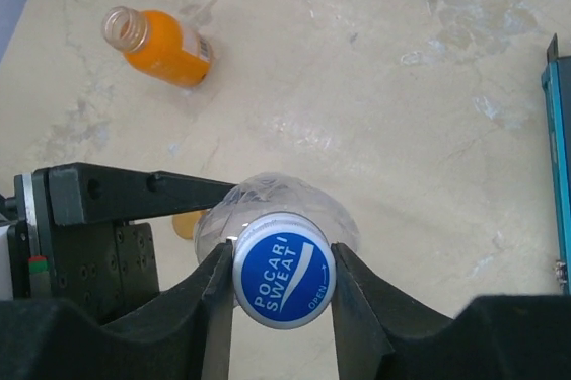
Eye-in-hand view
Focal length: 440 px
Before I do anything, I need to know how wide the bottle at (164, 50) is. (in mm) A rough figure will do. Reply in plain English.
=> 60 mm
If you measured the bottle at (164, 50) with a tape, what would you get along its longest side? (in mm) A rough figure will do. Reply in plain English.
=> 115 mm.
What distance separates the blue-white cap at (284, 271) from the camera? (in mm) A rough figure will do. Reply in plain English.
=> The blue-white cap at (284, 271) sits about 120 mm away.
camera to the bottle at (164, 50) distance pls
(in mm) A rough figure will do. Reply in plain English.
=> Maybe 422 mm.
